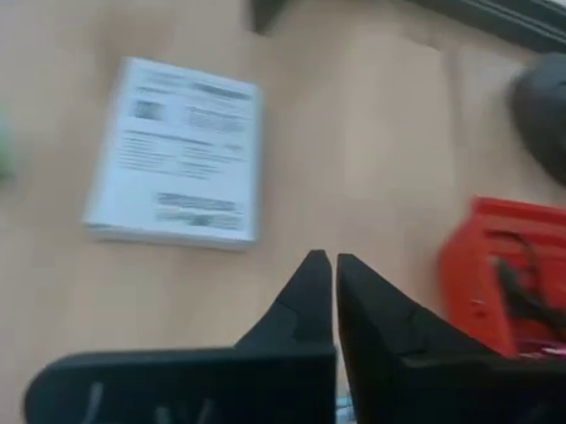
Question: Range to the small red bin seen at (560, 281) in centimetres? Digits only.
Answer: 29

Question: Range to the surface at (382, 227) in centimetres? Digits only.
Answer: 27

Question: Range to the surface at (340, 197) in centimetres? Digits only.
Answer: 27

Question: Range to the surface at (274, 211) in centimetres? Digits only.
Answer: 25

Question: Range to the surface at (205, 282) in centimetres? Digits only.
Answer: 22

